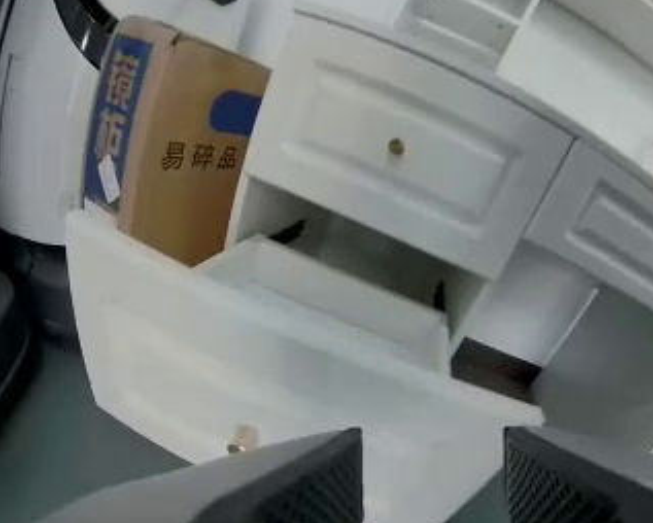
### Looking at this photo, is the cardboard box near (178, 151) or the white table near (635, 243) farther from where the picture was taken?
the cardboard box

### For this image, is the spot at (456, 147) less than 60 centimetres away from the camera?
yep

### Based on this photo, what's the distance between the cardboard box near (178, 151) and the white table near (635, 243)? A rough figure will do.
66 centimetres

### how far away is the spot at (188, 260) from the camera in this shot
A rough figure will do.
58 centimetres

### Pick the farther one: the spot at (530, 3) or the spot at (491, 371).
the spot at (491, 371)

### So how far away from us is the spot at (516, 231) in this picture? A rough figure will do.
35 centimetres

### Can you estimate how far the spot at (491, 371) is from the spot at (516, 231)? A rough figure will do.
89 centimetres

